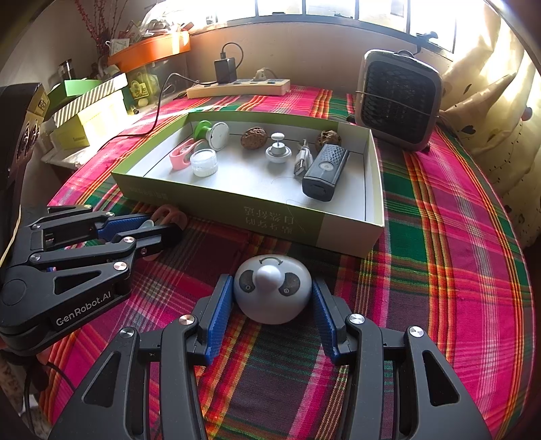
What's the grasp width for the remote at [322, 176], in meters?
Just about 0.025 m.

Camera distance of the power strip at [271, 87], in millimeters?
375 mm, roughly.

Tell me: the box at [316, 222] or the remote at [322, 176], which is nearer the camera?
Going with the box.

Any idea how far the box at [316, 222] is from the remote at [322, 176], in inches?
2.1 in or so.

